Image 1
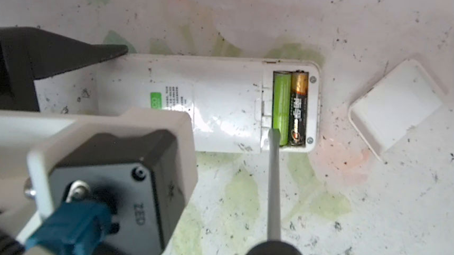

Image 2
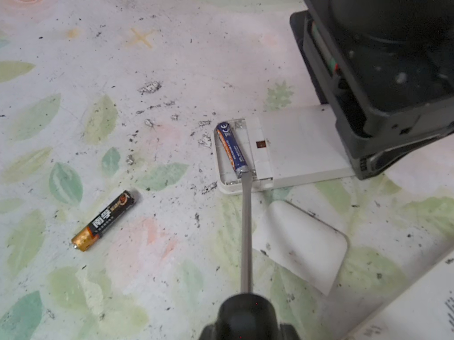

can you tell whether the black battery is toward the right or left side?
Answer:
left
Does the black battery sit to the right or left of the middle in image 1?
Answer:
right
